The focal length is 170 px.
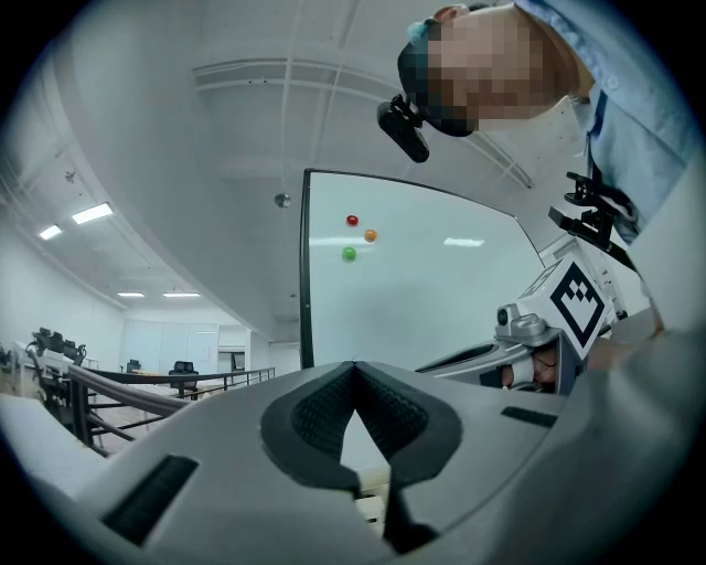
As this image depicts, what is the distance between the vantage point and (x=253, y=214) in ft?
8.162

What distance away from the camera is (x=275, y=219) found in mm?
2683

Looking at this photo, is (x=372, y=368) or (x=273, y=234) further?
(x=273, y=234)

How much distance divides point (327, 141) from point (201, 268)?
2334mm

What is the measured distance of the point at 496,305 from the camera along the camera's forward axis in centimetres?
38.0

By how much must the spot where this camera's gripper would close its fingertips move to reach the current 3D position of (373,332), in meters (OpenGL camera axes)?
(0.026, -0.034, -0.175)

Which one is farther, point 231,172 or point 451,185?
point 451,185

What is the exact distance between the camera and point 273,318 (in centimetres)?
462.0

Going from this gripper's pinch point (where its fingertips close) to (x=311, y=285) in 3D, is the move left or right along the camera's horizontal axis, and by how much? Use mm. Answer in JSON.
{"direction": "left", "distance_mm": 86}

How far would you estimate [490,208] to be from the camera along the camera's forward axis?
670mm

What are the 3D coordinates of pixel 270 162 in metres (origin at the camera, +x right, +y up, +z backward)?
(-1.131, 1.640, -1.830)

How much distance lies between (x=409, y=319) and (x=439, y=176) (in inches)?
120.85

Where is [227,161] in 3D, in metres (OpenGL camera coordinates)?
(-1.705, 1.646, -1.622)

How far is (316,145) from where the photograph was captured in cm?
178.3

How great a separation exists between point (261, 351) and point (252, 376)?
889 millimetres

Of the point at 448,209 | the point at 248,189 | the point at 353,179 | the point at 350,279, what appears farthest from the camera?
the point at 248,189

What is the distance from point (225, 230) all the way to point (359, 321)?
2882 millimetres

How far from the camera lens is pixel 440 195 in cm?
56.4

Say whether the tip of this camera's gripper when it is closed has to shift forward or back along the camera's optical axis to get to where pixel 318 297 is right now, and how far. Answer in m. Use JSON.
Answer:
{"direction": "forward", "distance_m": 0.183}

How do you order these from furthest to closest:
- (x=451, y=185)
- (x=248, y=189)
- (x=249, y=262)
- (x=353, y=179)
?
(x=249, y=262)
(x=451, y=185)
(x=248, y=189)
(x=353, y=179)

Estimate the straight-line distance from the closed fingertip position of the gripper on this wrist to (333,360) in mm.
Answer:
162

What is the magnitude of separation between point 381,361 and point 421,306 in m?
0.142

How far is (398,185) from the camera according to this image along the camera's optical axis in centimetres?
52.1

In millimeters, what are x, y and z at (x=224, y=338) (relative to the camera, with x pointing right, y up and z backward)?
(-3852, -1636, -4085)

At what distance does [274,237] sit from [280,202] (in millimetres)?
1506

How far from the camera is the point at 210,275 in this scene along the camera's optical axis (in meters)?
1.922

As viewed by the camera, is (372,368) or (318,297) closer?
(372,368)
